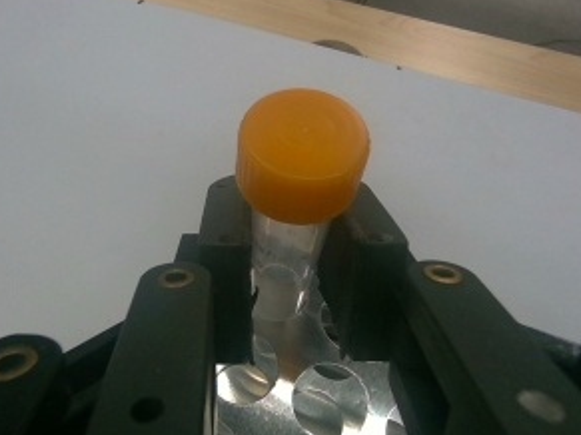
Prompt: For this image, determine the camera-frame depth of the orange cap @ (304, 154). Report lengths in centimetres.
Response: 6.2 cm

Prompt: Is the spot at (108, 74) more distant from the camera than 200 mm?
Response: yep

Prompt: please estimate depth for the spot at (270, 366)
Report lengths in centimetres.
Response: 11.3 cm

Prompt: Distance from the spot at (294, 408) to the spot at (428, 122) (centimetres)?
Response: 22.2 cm

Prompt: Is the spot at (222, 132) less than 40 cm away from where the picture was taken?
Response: yep

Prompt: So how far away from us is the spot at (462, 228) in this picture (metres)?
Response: 0.238 m

